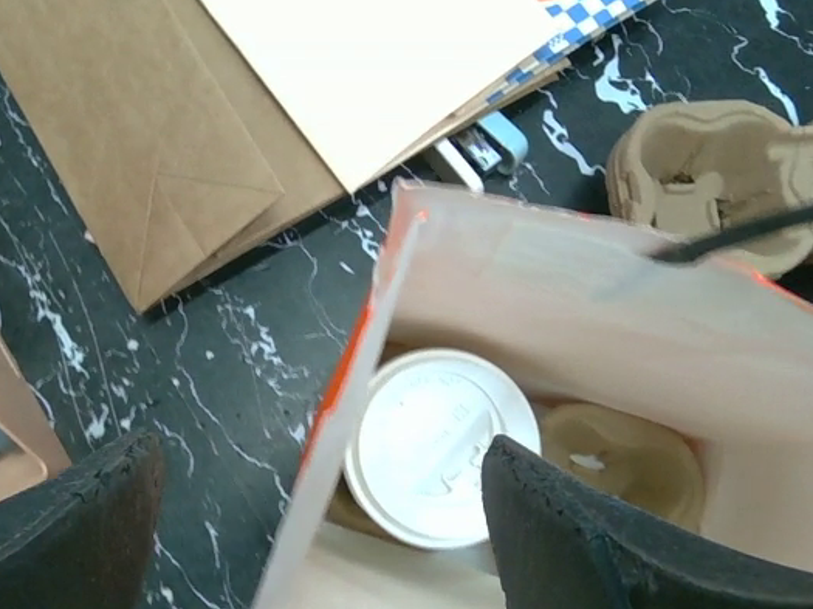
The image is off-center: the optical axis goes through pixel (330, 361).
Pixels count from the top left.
Express the location of the brown cup carrier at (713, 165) relative to the camera as a 3D vector in millimeters, with the axes being x right, y down, z forward.

(236, -121, 408)

where's the white lid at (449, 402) relative to the fingertips? xyz in millimeters, axes x right, y down, z forward

(56, 0, 148)

